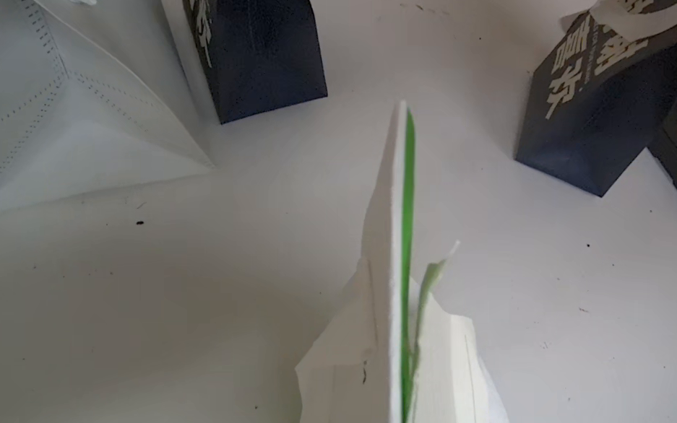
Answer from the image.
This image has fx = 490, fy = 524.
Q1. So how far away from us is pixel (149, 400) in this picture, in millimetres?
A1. Roughly 329 mm.

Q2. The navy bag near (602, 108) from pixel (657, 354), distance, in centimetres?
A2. I'd say 21.5 cm.

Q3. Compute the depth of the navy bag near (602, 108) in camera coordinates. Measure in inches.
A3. I'd estimate 15.2 in.

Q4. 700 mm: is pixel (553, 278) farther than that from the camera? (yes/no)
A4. no

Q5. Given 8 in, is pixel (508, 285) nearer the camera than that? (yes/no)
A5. no

